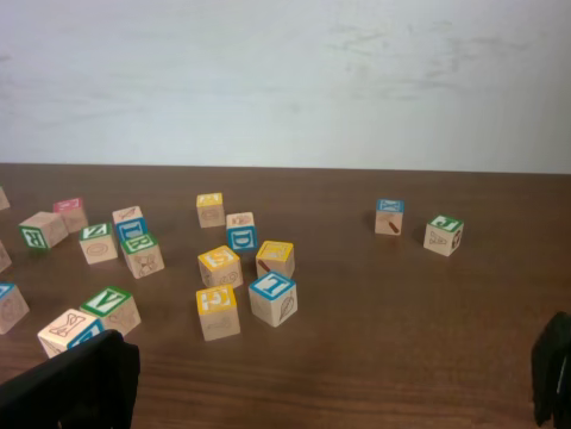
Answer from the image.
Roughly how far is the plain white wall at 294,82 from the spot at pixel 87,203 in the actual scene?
34 centimeters

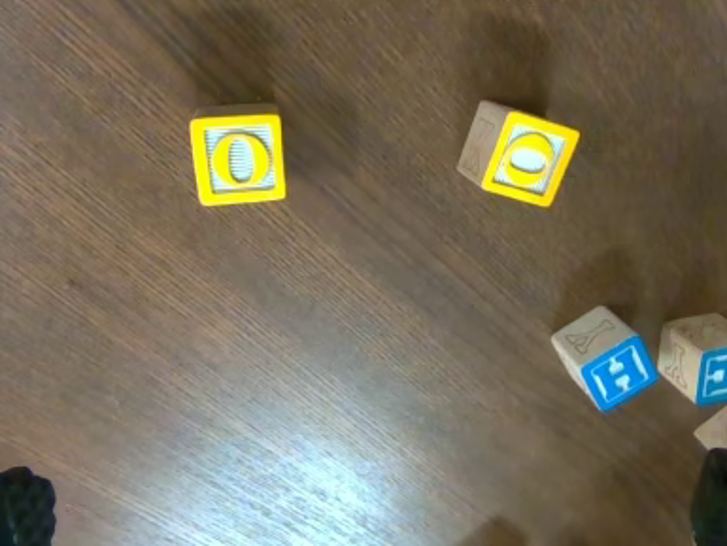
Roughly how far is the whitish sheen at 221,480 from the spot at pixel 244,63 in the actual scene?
20 centimeters

